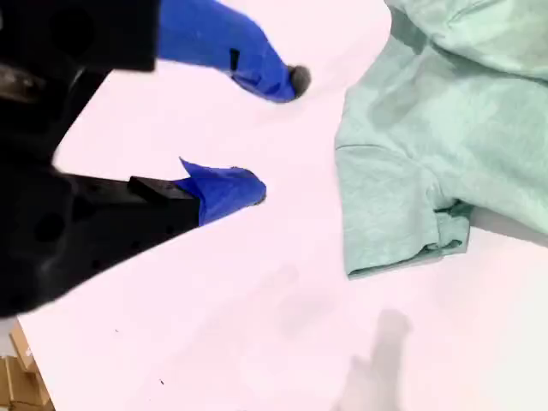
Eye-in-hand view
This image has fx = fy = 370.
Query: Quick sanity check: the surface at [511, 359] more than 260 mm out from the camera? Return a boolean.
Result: False
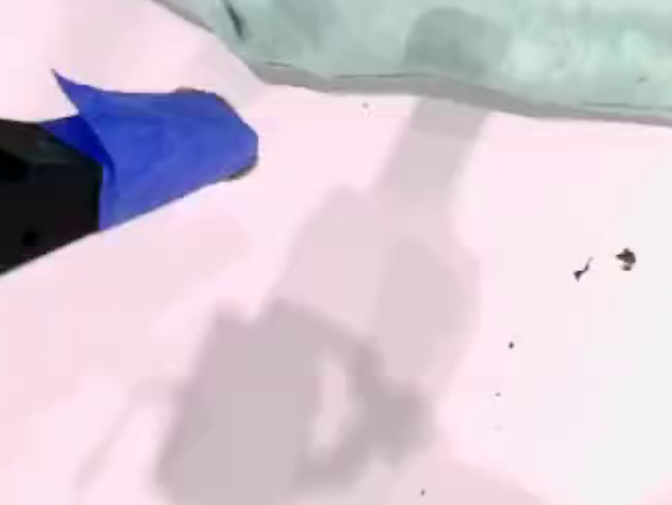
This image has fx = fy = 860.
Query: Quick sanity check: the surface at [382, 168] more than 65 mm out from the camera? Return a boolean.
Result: True
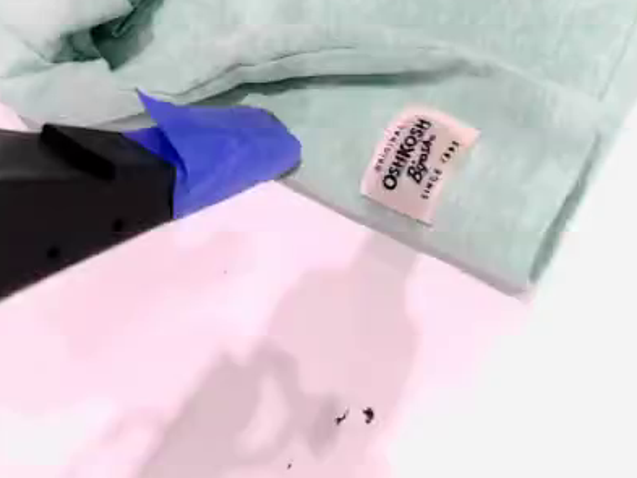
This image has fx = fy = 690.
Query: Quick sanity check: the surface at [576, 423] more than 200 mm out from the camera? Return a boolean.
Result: False
